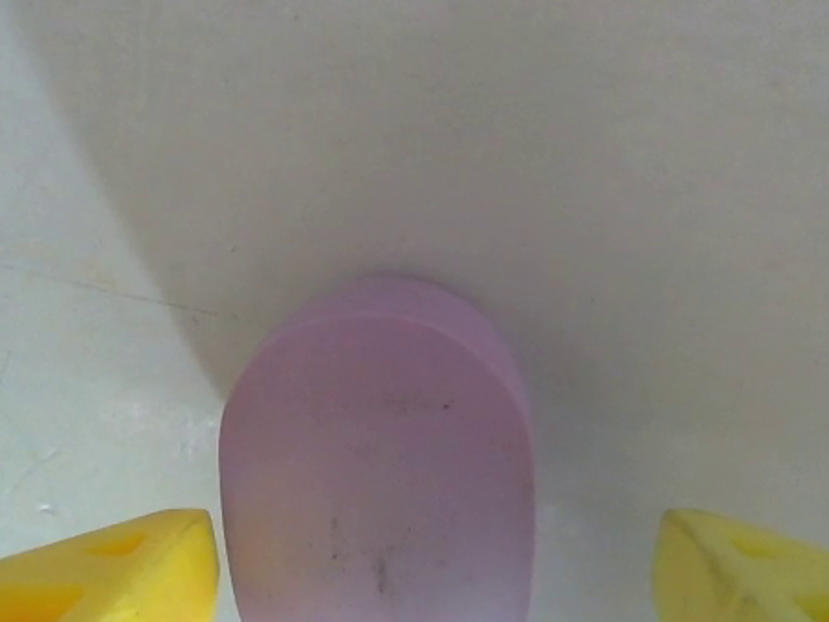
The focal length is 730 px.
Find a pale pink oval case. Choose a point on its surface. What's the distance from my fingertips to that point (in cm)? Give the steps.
Where the fingertips would meet: pixel (436, 547), depth ≈ 9.4 cm
Pale pink oval case: pixel (378, 426), depth ≈ 8.7 cm
Ahead = object depth − fingertip depth = 8.7 − 9.4 = -0.7 cm
Right of the fingertips ≈ -0.7 cm
Down from the fingertips ≈ -1.7 cm
Distance = √(ahead² + right² + down²) = √((-0.7)² + (-0.7)² + (-1.7)²) = 2.0 cm
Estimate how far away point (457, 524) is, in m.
0.09
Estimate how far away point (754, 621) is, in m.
0.07
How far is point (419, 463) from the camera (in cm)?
8.8
